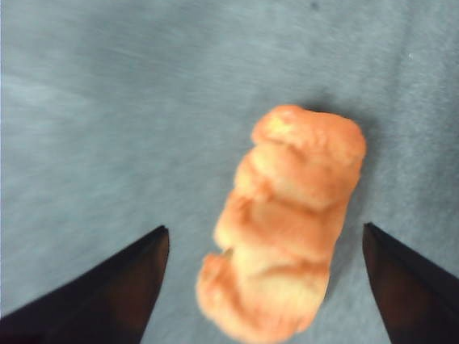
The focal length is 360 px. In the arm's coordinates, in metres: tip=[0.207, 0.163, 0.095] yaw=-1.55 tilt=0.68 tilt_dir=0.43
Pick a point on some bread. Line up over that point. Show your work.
Bread: at (283, 224)
Going straight down, the gripper lands at: (292, 237)
Offset right in the image ≈ -0.004 m
Offset up in the image ≈ 0.006 m
Image right, in the arm's axes = (cos(yaw), sin(yaw)) = (cos(-1.55), sin(-1.55)) = (0.021, -1.000)
Image up, in the arm's axes = (-sin(yaw), cos(yaw)) = (1.000, 0.021)
Move = offset right * image right + offset up * image up = -0.004 * (0.021, -1.000) + 0.006 * (1.000, 0.021) = (0.006, 0.004) m
Goal = tip + move = (0.207, 0.163) + (0.006, 0.004) = (0.213, 0.167) m
Length of the move = sqrt(0.006^2 + 0.004^2) = 0.007 m
Lined up to begin with (within 0.02 m)? 0.007 < 0.02, so yes
